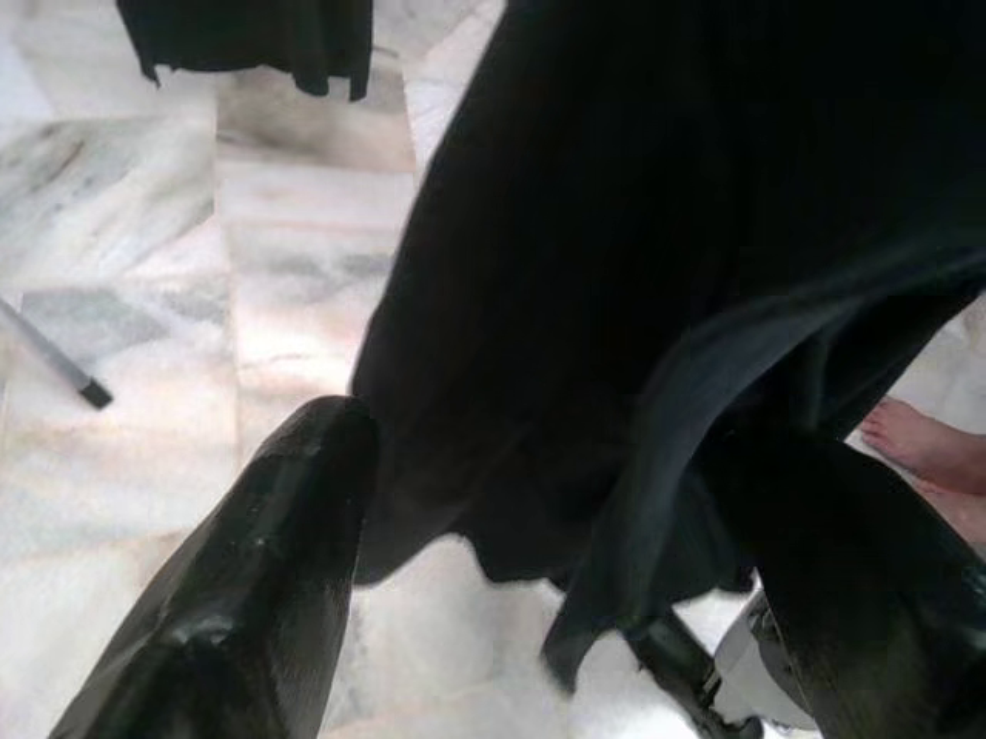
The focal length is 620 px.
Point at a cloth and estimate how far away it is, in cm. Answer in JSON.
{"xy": [313, 39], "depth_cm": 79.6}
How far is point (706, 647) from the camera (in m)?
0.722
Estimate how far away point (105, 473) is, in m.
0.745
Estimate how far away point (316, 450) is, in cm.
7.4
